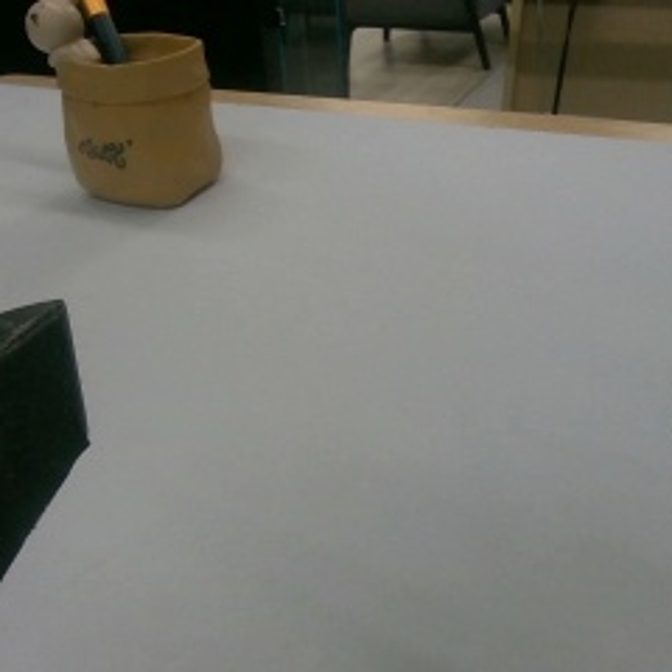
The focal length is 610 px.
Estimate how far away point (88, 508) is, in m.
0.178
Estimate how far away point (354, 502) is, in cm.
17.4
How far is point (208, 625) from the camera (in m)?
0.148
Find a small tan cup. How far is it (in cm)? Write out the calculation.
Position in the image: (141, 135)
Edge pixels: (64, 134), (211, 110)
Size in the image = sqrt((211 - 64)**2 + (134 - 110)**2) = 149 px
Physical size ~ 8.1 cm
Distance = focal length * physical size / size in the image = 610 * 8.1 / 149 = 33.2 cm
